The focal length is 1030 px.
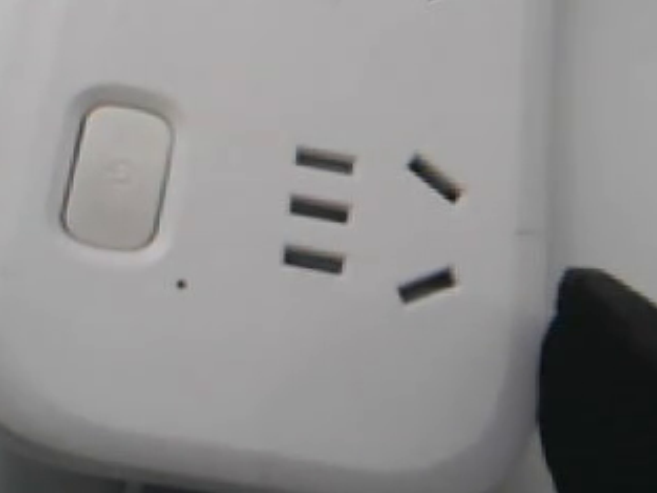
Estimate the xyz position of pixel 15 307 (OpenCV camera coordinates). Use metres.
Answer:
(-0.035, 0.007, 0.116)

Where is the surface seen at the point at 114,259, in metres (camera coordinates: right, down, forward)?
(-0.025, 0.002, 0.119)

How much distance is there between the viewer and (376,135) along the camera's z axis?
13.1 cm

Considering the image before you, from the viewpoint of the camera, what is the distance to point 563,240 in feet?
0.556

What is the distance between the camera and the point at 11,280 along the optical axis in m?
0.116

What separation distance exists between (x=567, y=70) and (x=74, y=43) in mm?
89

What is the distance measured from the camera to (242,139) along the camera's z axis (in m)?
0.126

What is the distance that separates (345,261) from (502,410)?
2.5 cm

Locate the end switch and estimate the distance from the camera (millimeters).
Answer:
(118, 177), 121 millimeters

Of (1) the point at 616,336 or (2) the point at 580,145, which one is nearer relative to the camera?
(1) the point at 616,336

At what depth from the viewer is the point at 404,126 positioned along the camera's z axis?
13.2 cm

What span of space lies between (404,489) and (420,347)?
1.6 cm

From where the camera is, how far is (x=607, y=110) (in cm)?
17.7

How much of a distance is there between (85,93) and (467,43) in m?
0.051

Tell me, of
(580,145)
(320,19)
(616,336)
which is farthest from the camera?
(580,145)

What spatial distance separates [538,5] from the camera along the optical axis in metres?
0.142

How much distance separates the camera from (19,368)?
0.114 metres

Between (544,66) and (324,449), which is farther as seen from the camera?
(544,66)
